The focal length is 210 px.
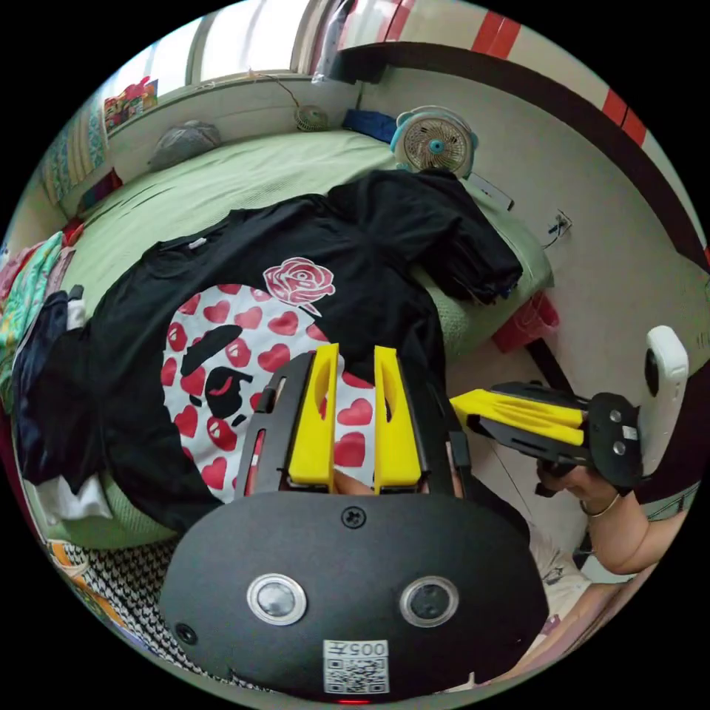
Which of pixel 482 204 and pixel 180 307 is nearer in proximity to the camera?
pixel 180 307

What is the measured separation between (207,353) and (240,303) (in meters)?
0.084

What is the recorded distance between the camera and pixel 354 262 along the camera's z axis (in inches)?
12.26

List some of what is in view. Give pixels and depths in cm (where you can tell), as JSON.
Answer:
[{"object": "black t-shirt", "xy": [244, 295], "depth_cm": 26.5}, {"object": "green bed", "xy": [244, 174]}]

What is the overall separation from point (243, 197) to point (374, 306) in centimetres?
43.1

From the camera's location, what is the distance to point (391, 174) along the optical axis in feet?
1.074

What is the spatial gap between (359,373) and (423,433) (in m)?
0.183

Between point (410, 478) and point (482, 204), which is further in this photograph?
point (482, 204)

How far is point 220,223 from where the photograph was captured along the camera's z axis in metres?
0.310

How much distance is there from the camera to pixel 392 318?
0.285 metres

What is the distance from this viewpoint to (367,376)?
0.844 ft

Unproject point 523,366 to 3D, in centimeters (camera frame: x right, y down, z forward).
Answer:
(96.2, 4.3, 97.6)

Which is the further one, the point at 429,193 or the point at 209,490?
the point at 429,193

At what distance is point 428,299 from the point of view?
1.004 ft

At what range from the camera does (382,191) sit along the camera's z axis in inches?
12.58

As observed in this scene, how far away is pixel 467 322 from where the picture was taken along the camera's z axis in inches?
13.22

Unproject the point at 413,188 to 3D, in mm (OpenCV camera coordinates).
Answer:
(110, -342, 326)

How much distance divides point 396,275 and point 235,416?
0.301 metres
